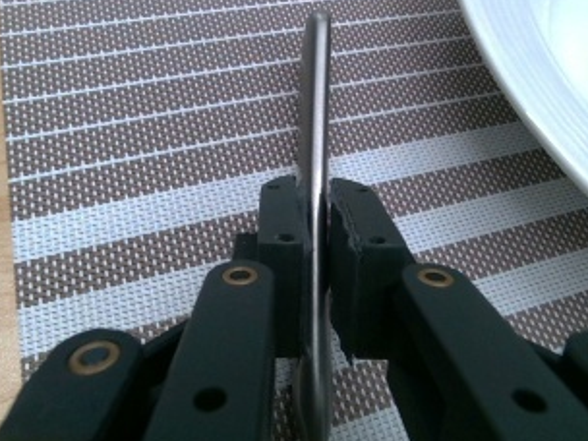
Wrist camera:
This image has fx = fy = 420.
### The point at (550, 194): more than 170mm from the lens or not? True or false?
false

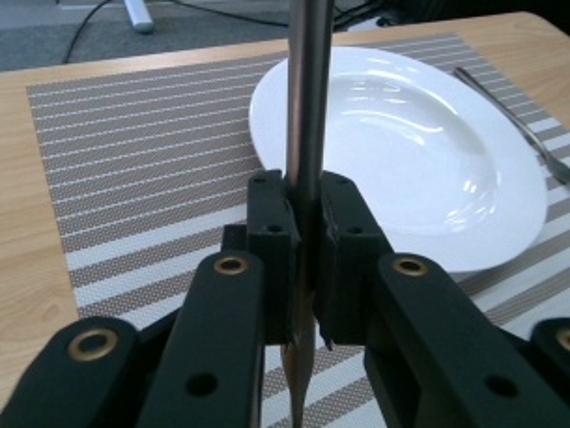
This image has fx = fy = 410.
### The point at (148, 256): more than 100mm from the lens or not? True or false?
true

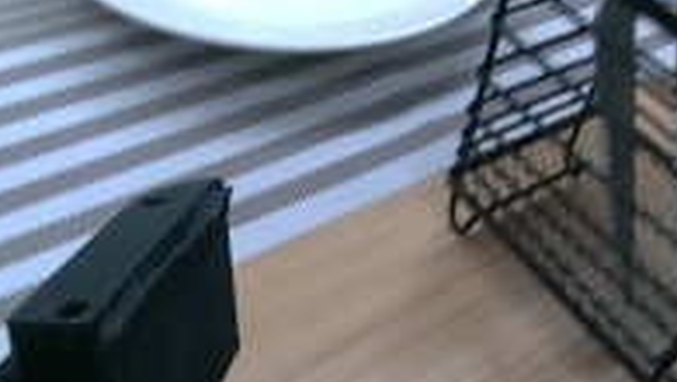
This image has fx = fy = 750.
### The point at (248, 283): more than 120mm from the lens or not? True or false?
true

